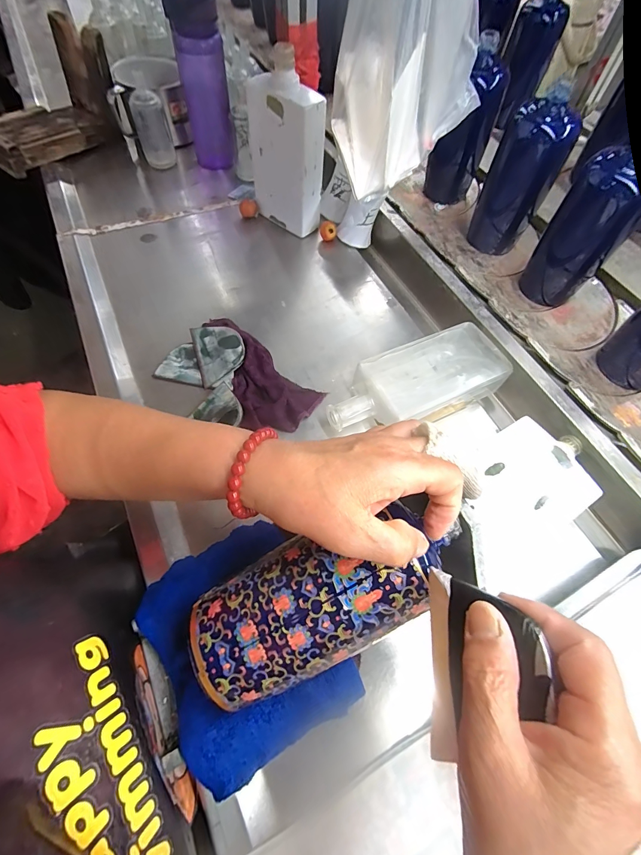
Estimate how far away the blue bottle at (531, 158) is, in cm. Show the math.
Edges: (569, 85), (479, 252)
Physical size ≈ 26.1 cm
Size in the image = sqrt((569 - 479)^2 + (252 - 85)^2) = 190 px
Focal length ≈ 360 px
Distance = focal length * physical size / size in the image = 360 * 26.1 / 190 = 49.5 cm
